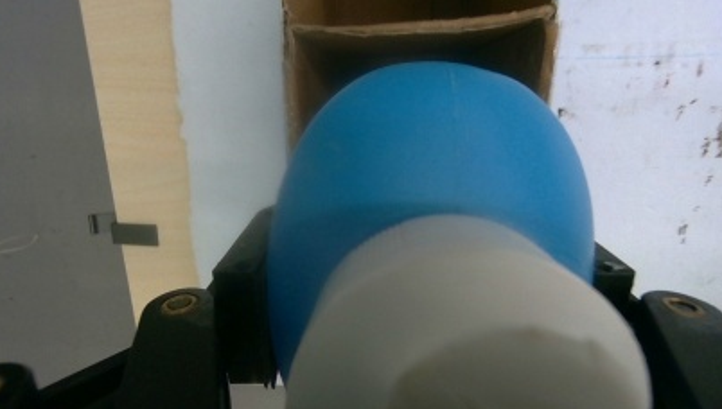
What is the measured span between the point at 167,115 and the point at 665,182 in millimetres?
417

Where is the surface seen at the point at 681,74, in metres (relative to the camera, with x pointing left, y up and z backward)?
(-0.241, 0.098, -0.288)

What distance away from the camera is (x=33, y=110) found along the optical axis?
3.307ft

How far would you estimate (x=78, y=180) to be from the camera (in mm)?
1046

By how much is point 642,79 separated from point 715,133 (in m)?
0.074

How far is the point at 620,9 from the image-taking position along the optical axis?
27.9cm

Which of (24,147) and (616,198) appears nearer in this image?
(616,198)

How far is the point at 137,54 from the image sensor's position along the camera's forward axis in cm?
32.6

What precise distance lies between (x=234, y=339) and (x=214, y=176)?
0.272 metres

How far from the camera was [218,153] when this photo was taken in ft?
1.094

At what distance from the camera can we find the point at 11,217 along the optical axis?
109.1 cm

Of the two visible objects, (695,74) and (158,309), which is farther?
(695,74)

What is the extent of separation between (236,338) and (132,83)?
324mm

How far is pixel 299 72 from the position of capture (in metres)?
0.153

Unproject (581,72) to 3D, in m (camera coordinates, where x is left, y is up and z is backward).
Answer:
(-0.167, 0.100, -0.291)

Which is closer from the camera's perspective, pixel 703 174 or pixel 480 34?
pixel 480 34

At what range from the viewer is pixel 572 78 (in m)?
0.293

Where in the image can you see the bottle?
(433, 165)
